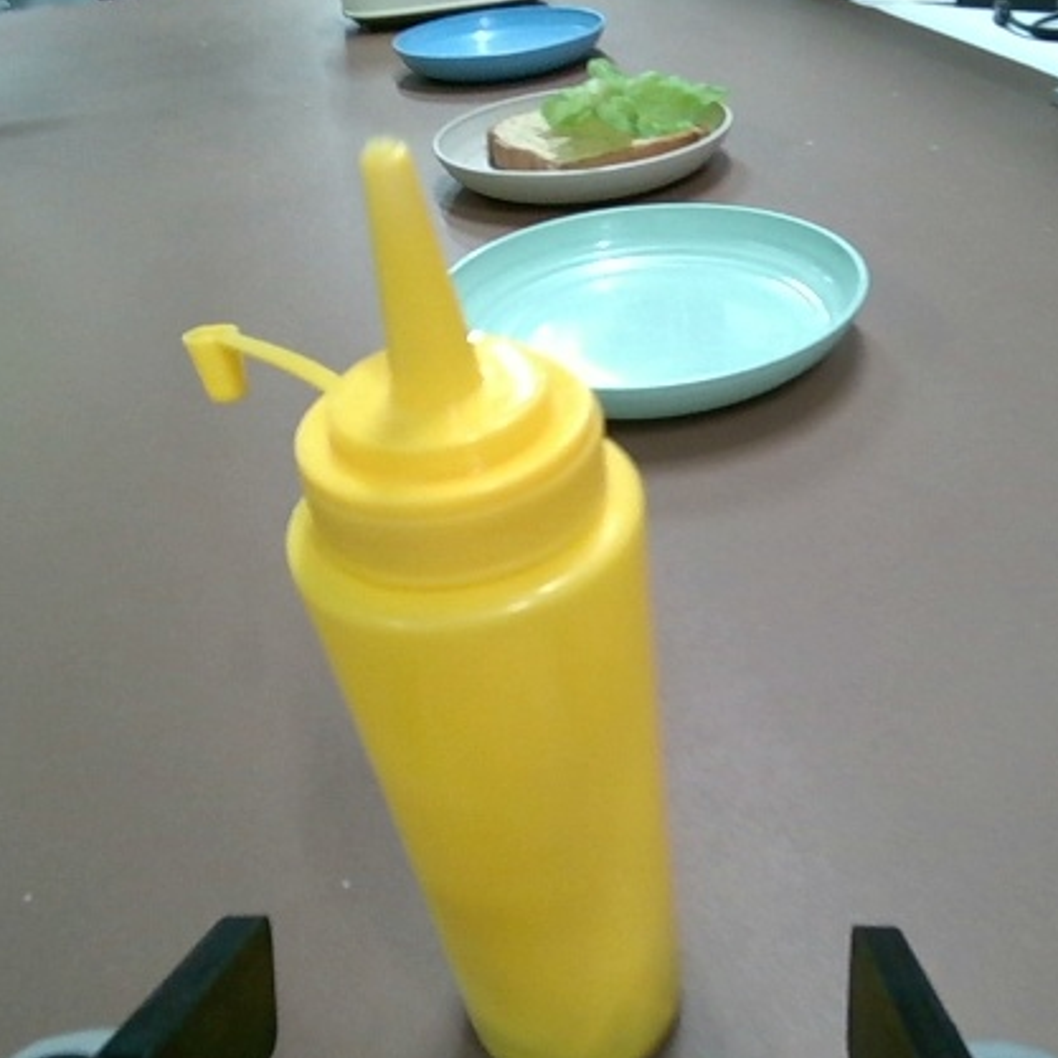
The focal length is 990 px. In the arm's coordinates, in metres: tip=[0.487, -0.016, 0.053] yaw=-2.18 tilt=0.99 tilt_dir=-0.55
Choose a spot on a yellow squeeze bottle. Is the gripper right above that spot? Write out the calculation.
Yellow squeeze bottle: pixel (468, 521)
Where the gripper would land: (570, 944)
Error right in the picture ~ 0.001 m
Error up in the picture ~ -0.001 m
Picture right, in the arm's axes = (cos(yaw), sin(yaw)) = (cos(-2.18), sin(-2.18)) = (-0.572, -0.820)
Picture up, in the arm's axes = (-sin(yaw), cos(yaw)) = (0.820, -0.572)
Move = error right * picture right + error up * picture up = 0.001 * (-0.572, -0.820) + (-0.001) * (0.820, -0.572) = (-0.001, 0.000) m
Goal = tip + move = (0.487, -0.016) + (-0.001, 0.000) = (0.486, -0.016) m
Length of the move = sqrt((-0.001)**2 + 0.000**2) = 0.001 m
Lined up (within 0.02 m)? 0.001 < 0.02, so yes
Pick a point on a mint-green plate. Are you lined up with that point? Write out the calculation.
Mint-green plate: pixel (683, 305)
Where the gripper would land: (570, 944)
Error right in the picture ~ 0.035 m
Error up in the picture ~ 0.359 m
Picture right, in the arm's axes = (cos(yaw), sin(yaw)) = (cos(-2.18), sin(-2.18)) = (-0.572, -0.820)
Picture up, in the arm's axes = (-sin(yaw), cos(yaw)) = (0.820, -0.572)
Move = error right * picture right + error up * picture up = 0.035 * (-0.572, -0.820) + 0.359 * (0.820, -0.572) = (0.274, -0.234) m
Goal = tip + move = (0.487, -0.016) + (0.274, -0.234) = (0.761, -0.250) m
Length of the move = sqrt(0.274**2 + (-0.234)**2) = 0.360 m
Lined up (within 0.02 m)? 0.360 >= 0.02, so no
